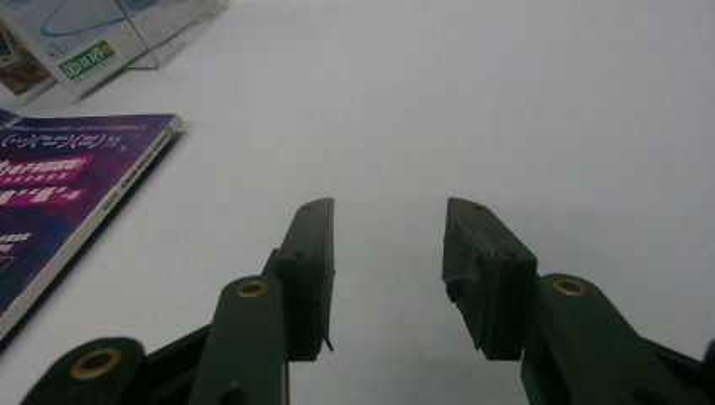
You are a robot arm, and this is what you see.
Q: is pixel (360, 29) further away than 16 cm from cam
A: Yes.
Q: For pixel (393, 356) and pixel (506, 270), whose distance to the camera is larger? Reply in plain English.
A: I think pixel (393, 356).
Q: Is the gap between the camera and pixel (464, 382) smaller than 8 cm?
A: No.
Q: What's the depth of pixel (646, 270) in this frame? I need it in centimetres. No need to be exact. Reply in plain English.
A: It's 13 cm away.
